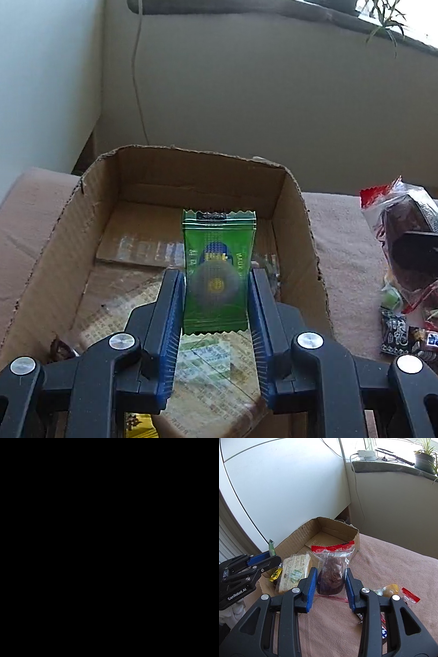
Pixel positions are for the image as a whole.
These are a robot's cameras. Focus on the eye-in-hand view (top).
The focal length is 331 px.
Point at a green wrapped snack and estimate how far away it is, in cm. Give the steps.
Position in the image: (217, 271)
Edge pixels: (184, 272), (250, 272)
Span in the image = 250 - 184 = 66 px
Actual span ≈ 2.3 cm
Distance from the camera = focal length · actual span / span in the image = 331 · 2.3 / 66 = 11.5 cm
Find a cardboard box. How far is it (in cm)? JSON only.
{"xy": [297, 214], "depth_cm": 25.4}
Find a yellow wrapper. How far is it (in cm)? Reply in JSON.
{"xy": [140, 428], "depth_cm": 12.0}
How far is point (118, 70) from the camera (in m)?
0.664
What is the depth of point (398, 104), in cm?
75.2
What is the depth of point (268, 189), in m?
0.301
